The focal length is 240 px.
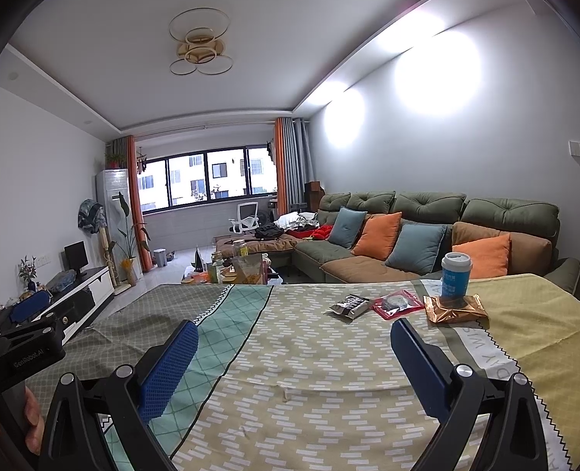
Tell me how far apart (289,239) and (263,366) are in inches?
92.69

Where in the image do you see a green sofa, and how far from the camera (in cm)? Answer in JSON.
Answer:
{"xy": [430, 209], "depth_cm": 145.0}

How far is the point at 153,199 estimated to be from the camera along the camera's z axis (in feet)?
14.42

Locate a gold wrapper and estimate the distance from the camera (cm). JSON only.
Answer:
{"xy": [455, 309], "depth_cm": 27.2}

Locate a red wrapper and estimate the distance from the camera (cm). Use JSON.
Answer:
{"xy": [397, 304], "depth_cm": 33.8}

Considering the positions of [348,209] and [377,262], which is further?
[348,209]

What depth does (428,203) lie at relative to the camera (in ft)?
4.92

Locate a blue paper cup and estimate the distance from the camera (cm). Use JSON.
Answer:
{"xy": [455, 274], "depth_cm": 31.5}

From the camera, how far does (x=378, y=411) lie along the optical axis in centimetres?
15.4

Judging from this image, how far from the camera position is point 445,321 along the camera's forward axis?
0.27 meters

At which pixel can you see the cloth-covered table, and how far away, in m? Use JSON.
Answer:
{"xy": [296, 373], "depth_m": 0.222}

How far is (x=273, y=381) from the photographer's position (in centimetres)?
21.2

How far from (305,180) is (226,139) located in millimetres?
2100

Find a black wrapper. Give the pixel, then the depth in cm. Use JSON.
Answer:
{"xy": [348, 304], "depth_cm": 34.8}

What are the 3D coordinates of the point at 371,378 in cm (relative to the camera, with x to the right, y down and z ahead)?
(8.4, 14.5, 19.9)

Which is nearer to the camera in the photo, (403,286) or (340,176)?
(403,286)

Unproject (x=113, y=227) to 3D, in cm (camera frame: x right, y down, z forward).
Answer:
(-245.7, -16.4, 263.2)

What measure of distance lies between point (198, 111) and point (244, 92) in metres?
0.80

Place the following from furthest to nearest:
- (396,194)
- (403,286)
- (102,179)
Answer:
1. (102,179)
2. (396,194)
3. (403,286)

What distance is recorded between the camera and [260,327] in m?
0.33

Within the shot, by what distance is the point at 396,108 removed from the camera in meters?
1.91

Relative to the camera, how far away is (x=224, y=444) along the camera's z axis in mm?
131

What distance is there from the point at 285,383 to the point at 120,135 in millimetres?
4127
